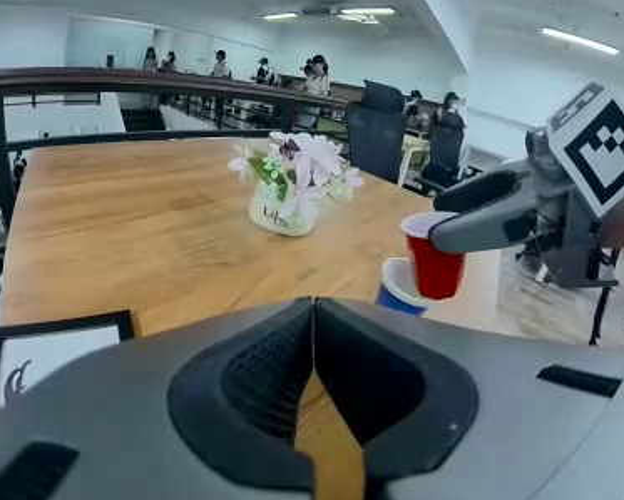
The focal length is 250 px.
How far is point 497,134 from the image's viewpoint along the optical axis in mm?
3764

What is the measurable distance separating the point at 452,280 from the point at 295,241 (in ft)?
0.894

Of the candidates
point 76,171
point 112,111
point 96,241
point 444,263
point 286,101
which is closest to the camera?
point 444,263

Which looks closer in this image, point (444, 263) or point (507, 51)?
point (444, 263)

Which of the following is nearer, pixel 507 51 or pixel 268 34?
pixel 507 51

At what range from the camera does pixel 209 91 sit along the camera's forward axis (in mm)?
829

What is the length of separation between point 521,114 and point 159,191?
557.9 cm

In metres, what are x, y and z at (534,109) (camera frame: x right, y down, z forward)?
(4.146, -2.277, 3.237)

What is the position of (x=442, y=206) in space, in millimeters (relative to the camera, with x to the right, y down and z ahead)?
(152, -45, 272)

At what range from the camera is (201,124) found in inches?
158.68

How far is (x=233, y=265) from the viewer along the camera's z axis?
36.3 centimetres

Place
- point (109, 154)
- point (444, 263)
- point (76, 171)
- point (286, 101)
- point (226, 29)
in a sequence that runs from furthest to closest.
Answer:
point (226, 29) → point (286, 101) → point (109, 154) → point (76, 171) → point (444, 263)

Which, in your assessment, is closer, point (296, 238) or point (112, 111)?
point (296, 238)

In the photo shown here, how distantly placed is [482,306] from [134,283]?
0.519m

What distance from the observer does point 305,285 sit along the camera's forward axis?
367mm

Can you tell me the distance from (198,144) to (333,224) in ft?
1.911

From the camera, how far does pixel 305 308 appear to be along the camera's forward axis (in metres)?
0.109

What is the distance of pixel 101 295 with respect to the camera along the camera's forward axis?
0.254 metres

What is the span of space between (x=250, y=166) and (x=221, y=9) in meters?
6.701

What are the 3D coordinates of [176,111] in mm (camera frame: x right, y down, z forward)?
(-2923, -2797, 4383)

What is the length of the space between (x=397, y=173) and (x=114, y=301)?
5.361 feet

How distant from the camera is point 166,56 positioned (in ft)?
13.402

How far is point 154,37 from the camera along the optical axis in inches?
145.22
